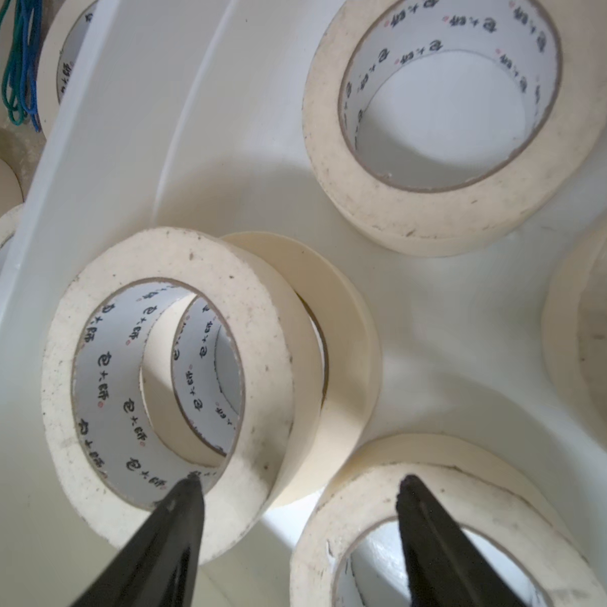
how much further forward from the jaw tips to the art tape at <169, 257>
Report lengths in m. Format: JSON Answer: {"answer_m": 0.058}
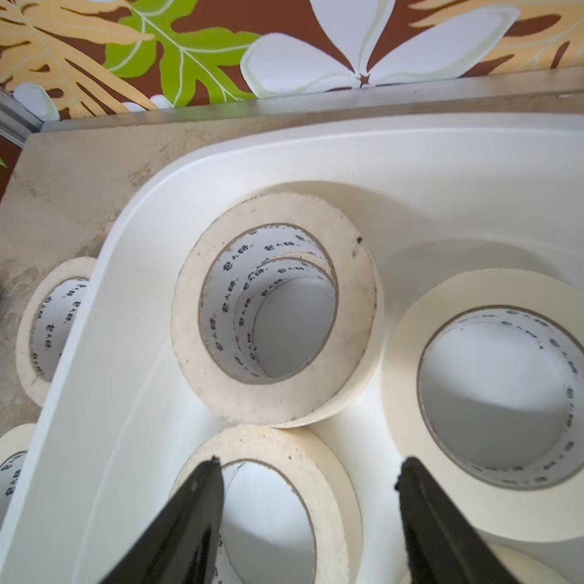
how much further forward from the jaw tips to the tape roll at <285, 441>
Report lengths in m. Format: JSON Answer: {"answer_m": 0.068}
